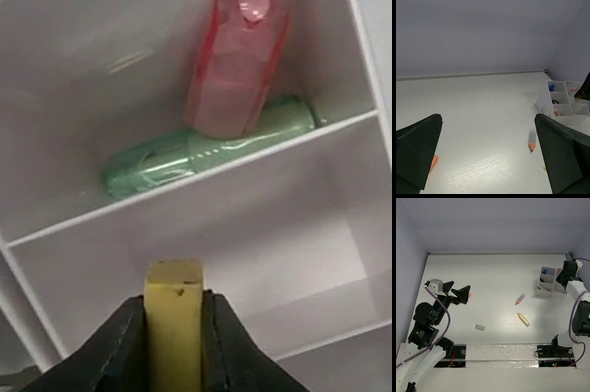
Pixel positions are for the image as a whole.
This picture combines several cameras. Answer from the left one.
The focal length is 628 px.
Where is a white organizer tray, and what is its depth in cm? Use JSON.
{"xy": [321, 19], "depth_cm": 15.4}
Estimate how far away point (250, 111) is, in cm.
21.0
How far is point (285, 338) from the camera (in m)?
0.24
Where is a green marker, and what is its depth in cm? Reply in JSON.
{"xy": [196, 151], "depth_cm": 24.4}
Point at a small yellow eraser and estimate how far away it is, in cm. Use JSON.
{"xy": [176, 294], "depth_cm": 13.3}
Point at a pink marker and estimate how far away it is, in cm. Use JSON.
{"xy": [236, 59], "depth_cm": 17.5}
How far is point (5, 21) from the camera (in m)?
0.14
